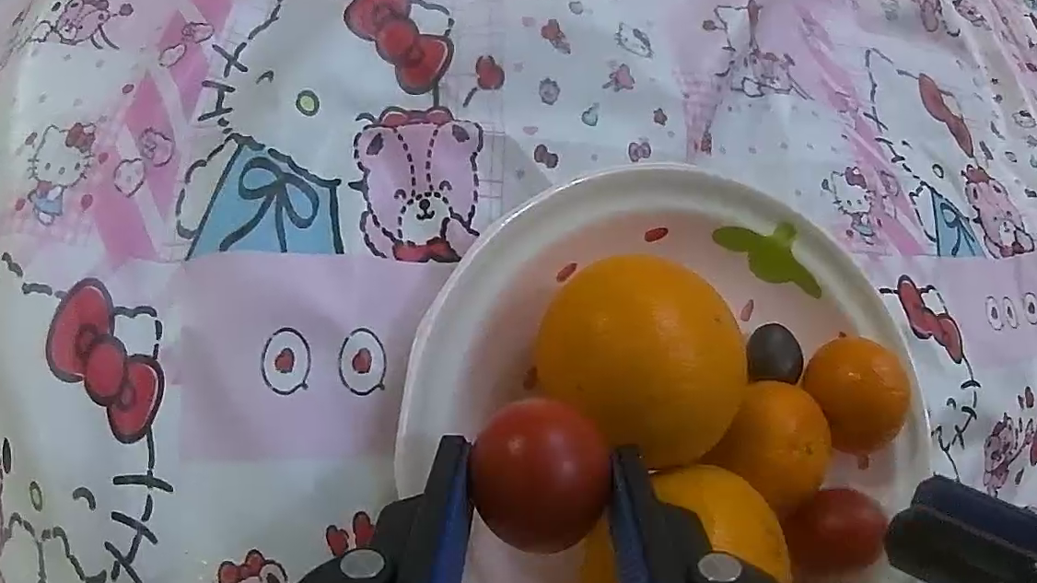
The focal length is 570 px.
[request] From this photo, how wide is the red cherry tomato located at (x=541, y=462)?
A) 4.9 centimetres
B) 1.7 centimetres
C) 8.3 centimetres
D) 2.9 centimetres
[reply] D
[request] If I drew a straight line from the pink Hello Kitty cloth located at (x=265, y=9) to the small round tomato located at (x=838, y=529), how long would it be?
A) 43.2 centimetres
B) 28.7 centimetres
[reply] B
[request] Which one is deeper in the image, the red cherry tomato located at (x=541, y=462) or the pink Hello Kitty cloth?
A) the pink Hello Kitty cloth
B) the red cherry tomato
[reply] A
